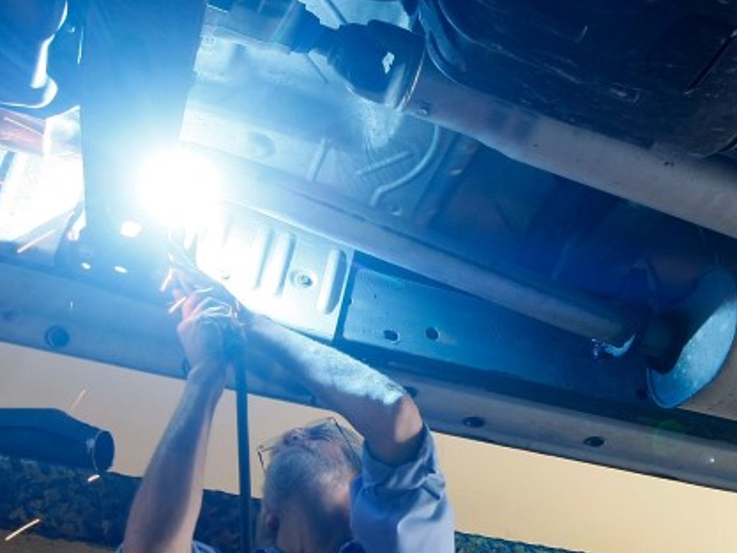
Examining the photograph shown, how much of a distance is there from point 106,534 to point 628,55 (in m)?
0.85

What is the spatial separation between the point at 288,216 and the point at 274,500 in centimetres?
55

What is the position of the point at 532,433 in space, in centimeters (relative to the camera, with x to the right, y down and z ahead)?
(29, 28, 148)

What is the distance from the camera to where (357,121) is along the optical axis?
131 cm

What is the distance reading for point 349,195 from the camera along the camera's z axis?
1.36 metres

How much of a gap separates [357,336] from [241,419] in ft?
1.21

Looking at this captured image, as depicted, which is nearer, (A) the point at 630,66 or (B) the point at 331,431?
(A) the point at 630,66

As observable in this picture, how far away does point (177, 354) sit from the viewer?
1.38 metres

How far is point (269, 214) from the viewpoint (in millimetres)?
1265

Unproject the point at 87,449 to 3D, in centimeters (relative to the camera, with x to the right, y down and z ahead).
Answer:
(-36, 23, 121)

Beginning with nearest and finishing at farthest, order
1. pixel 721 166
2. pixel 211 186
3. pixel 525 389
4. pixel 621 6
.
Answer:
pixel 621 6 → pixel 721 166 → pixel 211 186 → pixel 525 389

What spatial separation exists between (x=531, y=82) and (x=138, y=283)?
60 cm

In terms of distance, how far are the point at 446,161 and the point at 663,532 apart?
106 inches

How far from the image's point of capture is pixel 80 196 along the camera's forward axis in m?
1.32

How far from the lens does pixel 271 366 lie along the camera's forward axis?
4.46 feet

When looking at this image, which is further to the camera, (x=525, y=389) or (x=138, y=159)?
(x=525, y=389)

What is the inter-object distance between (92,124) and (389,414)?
0.54 m

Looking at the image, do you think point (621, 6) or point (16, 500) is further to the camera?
point (16, 500)

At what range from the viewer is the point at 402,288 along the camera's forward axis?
1.49m

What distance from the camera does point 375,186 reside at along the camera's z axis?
4.41 ft

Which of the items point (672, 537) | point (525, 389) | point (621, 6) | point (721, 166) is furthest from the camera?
point (672, 537)

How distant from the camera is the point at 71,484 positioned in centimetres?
115

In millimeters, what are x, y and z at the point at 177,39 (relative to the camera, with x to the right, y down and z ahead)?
(-191, -244, 903)
